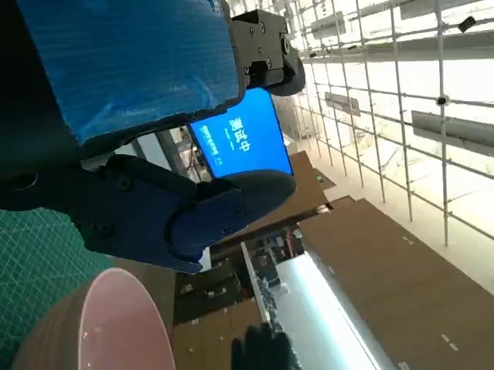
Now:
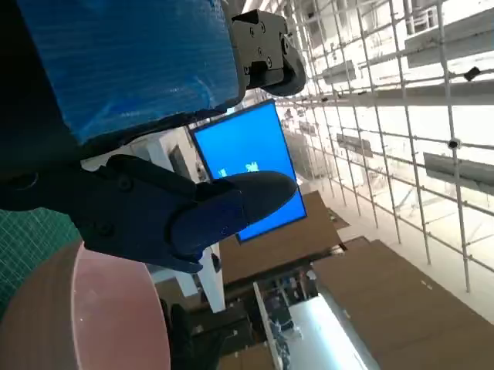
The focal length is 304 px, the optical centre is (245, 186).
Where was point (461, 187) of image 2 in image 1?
[447, 145]
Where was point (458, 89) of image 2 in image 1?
[452, 41]
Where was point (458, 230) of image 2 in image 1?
[440, 187]
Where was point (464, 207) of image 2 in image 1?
[448, 165]
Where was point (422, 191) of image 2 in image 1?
[408, 150]
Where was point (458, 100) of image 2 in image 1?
[450, 54]
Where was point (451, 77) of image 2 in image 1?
[445, 28]
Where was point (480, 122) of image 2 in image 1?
[470, 77]
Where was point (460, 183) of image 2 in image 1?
[446, 141]
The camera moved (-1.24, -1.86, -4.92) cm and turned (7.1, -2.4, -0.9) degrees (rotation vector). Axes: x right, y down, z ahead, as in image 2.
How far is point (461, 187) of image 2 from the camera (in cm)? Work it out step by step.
Same point in image 1: (447, 145)
Lens distortion: small
Corrected for the turn = (447, 145) rotated by (-7.1, 2.4, 0.9) degrees = (464, 186)
Parallax in x = 464 - 461 = 3 px, too small to triangulate
Depth by eye ≈ 294.3 cm
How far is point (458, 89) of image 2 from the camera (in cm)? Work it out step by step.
Same point in image 1: (452, 41)
Lens distortion: small
Corrected for the turn = (452, 41) rotated by (-7.1, 2.4, 0.9) degrees = (462, 85)
Parallax in x = 462 - 458 = 4 px, too small to triangulate
Depth by eye ≈ 257.7 cm
